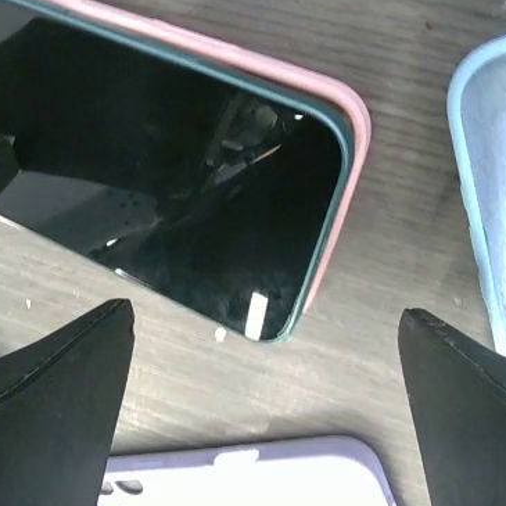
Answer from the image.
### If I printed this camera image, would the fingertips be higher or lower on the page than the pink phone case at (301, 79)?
lower

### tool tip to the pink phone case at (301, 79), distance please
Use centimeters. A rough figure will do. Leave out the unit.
7

